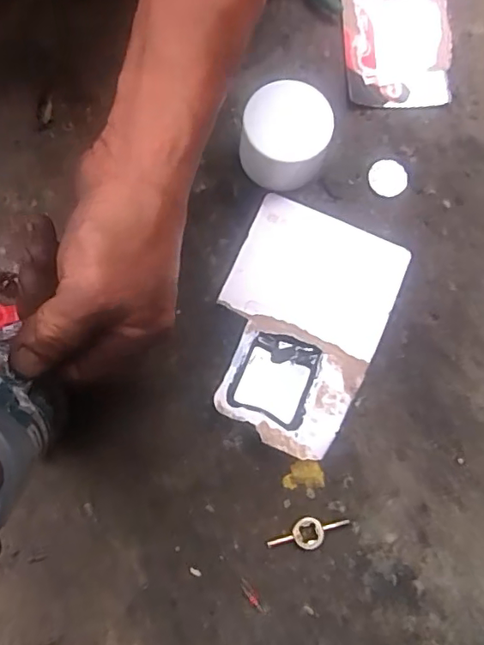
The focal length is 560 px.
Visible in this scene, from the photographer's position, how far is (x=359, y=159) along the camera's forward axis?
0.402 meters

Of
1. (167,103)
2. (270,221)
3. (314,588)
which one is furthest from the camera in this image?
(270,221)

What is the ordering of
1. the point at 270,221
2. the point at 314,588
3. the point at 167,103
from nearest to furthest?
1. the point at 167,103
2. the point at 314,588
3. the point at 270,221

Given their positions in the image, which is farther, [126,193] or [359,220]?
[359,220]

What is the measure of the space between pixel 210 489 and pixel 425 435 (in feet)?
0.463

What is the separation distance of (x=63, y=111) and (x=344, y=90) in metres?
0.203

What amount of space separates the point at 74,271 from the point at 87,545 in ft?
0.635

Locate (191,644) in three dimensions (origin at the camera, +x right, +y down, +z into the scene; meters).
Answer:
(-0.030, 0.192, 0.330)

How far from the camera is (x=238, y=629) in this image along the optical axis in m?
0.333

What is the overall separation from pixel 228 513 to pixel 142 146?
0.226 meters

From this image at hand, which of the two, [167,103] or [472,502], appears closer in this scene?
[167,103]

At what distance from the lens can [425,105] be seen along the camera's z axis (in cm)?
40.9

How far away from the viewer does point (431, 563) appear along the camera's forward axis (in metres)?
0.343

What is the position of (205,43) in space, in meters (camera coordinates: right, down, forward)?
(-0.015, -0.117, 0.235)

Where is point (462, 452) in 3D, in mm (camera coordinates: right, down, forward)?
(140, 83, 359)

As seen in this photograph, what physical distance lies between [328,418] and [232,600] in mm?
124

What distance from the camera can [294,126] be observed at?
1.159 ft

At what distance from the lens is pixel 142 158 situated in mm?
237

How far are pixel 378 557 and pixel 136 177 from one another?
26.3cm

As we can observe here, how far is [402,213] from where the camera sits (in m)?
0.393

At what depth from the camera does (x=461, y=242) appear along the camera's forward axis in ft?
1.302

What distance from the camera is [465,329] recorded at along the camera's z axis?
380mm

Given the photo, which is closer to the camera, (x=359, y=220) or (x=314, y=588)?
(x=314, y=588)
